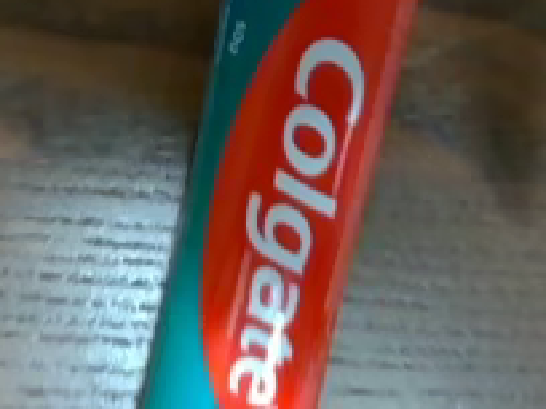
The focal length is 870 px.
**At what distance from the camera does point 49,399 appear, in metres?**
approx. 0.128 metres

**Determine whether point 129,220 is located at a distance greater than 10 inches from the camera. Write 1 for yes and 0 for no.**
0

